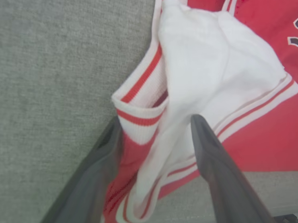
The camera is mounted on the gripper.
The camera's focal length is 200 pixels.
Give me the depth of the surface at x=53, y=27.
114 millimeters.
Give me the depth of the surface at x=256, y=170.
168 millimeters.
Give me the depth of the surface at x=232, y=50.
120 millimeters.
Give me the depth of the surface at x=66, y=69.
116 millimeters.
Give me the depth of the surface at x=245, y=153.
156 millimeters.
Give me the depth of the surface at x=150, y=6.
132 millimeters.
